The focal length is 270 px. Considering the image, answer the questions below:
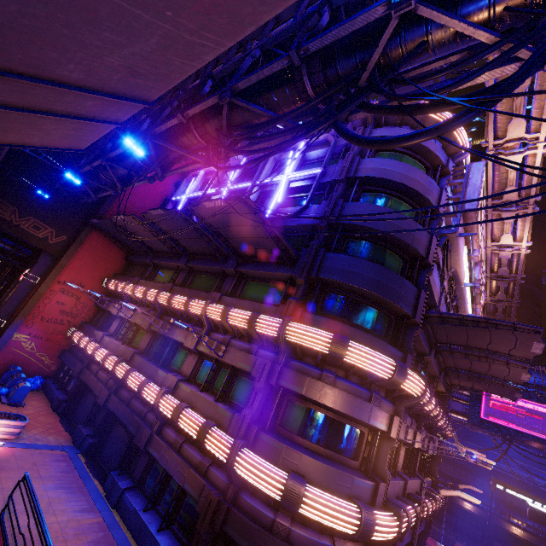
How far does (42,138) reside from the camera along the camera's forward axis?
680 cm

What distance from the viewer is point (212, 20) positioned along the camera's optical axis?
329 centimetres

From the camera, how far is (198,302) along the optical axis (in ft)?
48.6

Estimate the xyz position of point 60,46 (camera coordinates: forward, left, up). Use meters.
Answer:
(3.46, 2.69, 2.87)

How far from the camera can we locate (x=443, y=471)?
37875 mm

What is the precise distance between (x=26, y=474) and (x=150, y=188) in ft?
75.9

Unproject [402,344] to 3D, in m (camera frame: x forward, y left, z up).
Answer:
(11.95, -5.66, -3.12)

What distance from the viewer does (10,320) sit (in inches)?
822

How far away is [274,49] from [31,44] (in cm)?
789

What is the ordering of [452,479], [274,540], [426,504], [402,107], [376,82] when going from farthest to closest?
[452,479] > [426,504] > [274,540] > [376,82] > [402,107]

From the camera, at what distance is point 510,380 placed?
655 inches

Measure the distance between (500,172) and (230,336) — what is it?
1974 centimetres

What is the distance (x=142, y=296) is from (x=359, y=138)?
17963mm

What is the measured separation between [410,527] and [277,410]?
6.77 meters

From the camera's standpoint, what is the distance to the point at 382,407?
1034 cm

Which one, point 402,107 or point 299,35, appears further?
point 299,35

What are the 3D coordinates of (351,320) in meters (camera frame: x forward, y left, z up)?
(11.50, -3.32, -1.99)

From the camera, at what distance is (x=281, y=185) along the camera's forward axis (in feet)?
54.6

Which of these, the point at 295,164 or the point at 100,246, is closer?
the point at 295,164

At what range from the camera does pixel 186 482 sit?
10281 millimetres

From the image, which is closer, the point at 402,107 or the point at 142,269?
the point at 402,107

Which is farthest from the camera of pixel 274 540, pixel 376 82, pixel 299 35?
pixel 274 540

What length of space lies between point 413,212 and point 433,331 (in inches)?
247
